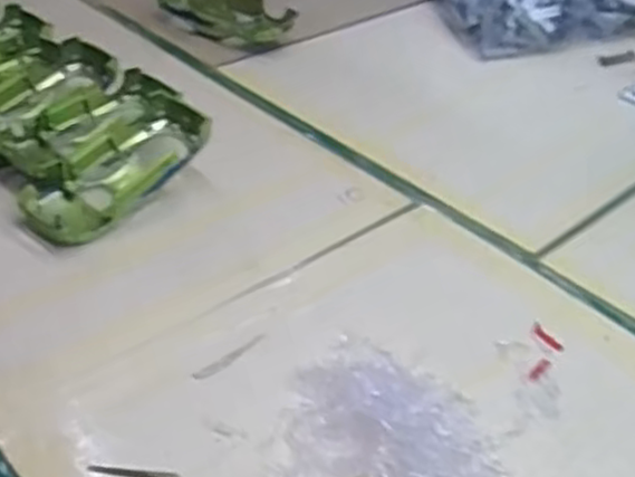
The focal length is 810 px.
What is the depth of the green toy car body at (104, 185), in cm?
52.8
